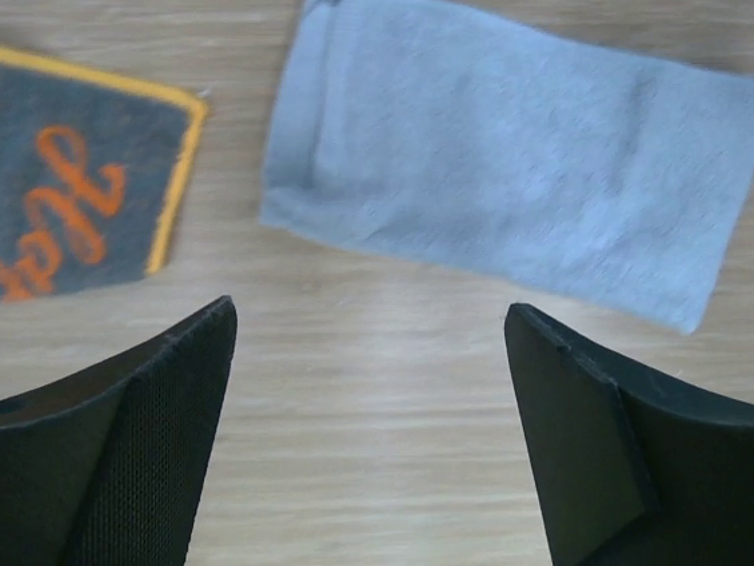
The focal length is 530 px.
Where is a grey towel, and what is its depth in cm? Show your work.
Pixel: (455, 135)
Edge pixels: (278, 96), (740, 209)
Size in pixels = sqrt((740 - 278)^2 + (209 - 96)^2) = 476 px
Real size: about 25.5 cm
Depth = focal length * real size / size in pixels = 530 * 25.5 / 476 = 28.4 cm
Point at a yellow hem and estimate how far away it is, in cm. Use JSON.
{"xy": [2, 55], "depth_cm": 25.9}
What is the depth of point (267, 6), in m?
0.272
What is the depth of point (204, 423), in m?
0.120
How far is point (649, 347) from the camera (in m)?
0.311
